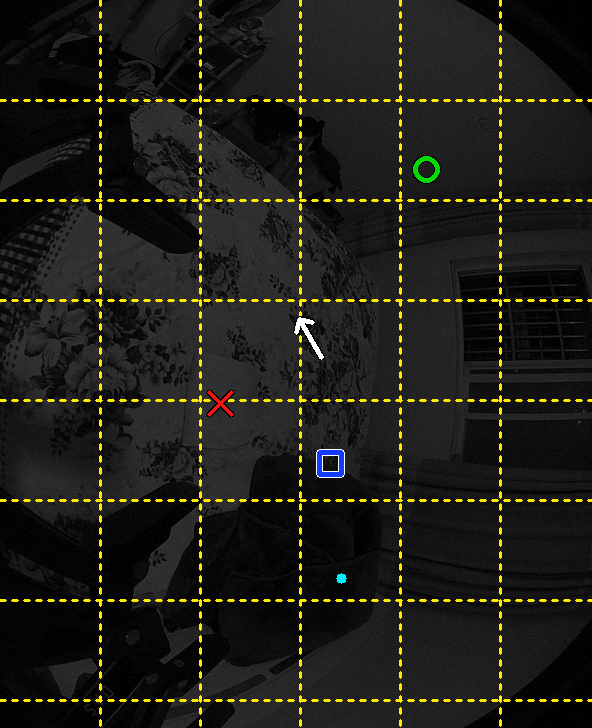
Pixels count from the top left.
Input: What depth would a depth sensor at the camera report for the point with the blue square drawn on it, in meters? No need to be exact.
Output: 1.22
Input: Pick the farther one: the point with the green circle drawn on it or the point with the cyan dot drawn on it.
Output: point with the green circle drawn on it
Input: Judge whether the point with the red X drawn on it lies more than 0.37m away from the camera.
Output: Yes
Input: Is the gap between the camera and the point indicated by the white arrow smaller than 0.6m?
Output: No
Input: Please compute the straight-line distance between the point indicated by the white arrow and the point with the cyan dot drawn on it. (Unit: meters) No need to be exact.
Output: 0.96
